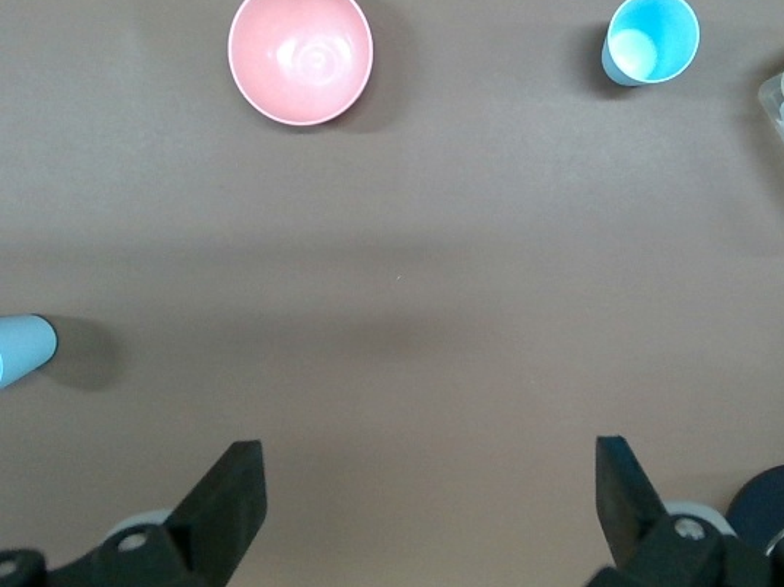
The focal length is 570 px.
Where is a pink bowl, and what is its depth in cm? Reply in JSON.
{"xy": [299, 47], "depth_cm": 54.9}
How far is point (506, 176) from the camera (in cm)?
56.6
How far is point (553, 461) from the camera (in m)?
0.602
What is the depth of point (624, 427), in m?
0.594
